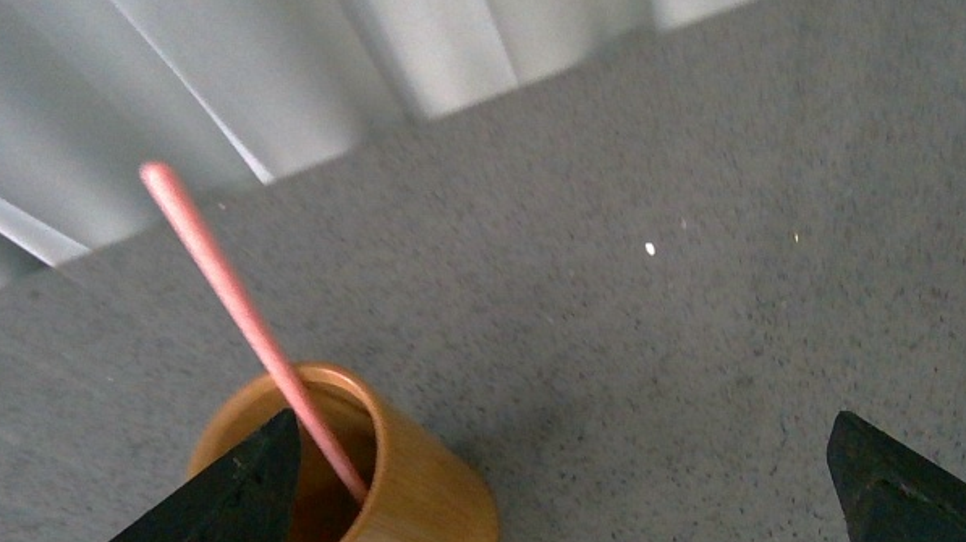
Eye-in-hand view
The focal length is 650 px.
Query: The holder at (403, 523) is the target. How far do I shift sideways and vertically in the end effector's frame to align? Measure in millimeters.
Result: 42 mm left / 118 mm down
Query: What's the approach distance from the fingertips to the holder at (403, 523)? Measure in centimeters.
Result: 7.9 cm
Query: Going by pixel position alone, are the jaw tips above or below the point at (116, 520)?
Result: above
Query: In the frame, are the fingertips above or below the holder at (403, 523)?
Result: above
